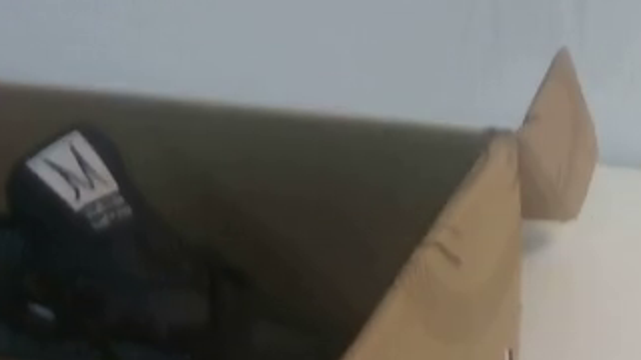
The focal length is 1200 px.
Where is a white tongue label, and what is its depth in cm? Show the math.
Position in the image: (67, 167)
Edge pixels: (51, 145), (95, 203)
Apparent size = √((95 − 51)² + (203 − 145)²) = 73 px
True size ≈ 2.7 cm
Distance = focal length × true size / apparent size = 1200 × 2.7 / 73 = 44.4 cm
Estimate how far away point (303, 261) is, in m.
0.501
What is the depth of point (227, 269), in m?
0.467
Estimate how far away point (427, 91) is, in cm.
80.1
